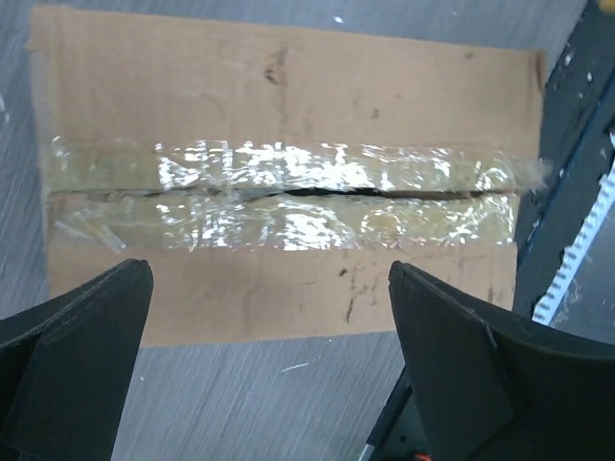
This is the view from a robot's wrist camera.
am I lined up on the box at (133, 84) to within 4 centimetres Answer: Nope
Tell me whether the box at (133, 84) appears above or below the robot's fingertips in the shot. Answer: Above
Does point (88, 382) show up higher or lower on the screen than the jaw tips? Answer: Lower
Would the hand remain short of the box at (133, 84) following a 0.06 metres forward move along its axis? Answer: Yep
